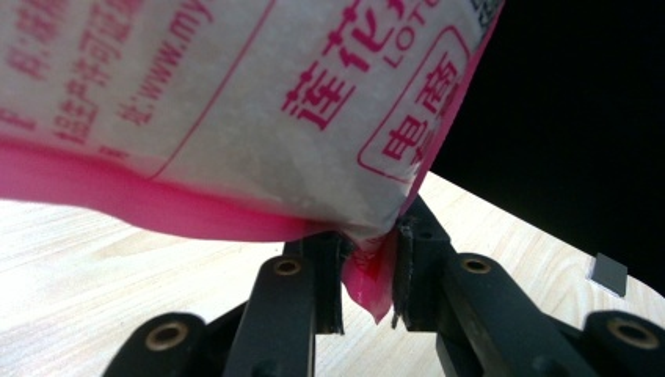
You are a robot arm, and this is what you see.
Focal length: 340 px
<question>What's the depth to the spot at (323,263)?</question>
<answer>7.6 centimetres</answer>
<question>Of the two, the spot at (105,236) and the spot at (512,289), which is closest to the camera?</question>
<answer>the spot at (512,289)</answer>
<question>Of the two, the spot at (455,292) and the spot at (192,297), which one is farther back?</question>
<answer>the spot at (192,297)</answer>
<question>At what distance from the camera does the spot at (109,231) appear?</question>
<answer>17.8 centimetres</answer>
